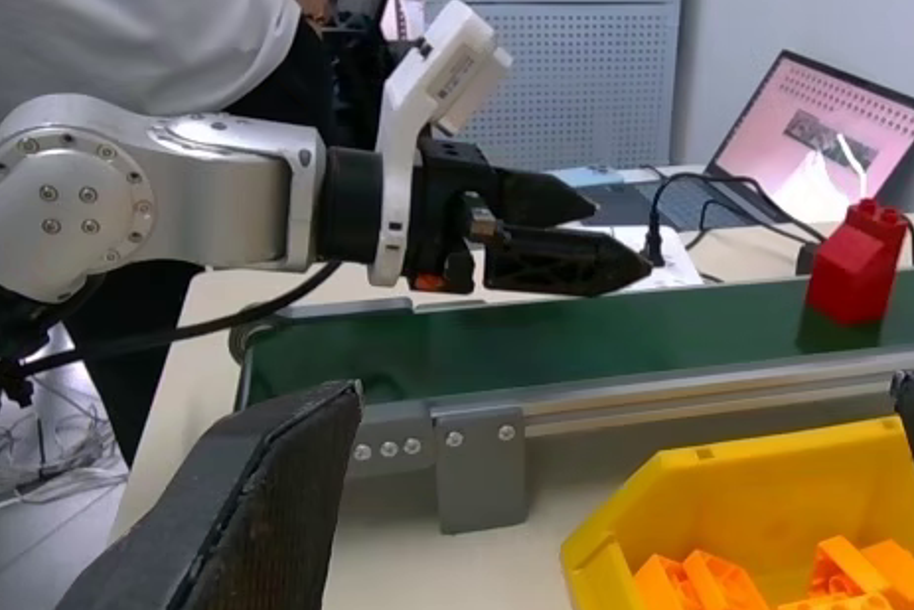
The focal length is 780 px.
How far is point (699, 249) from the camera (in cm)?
68.6
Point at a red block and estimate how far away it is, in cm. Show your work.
Pixel: (857, 261)
Edges: (840, 322), (872, 202)
Span in the image = √((872 - 840)² + (322 - 202)²) = 124 px
Real span ≈ 6.4 cm
Depth = focal length × real span / span in the image = 780 × 6.4 / 124 = 40.3 cm
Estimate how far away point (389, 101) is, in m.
0.308
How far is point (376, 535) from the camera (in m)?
0.368
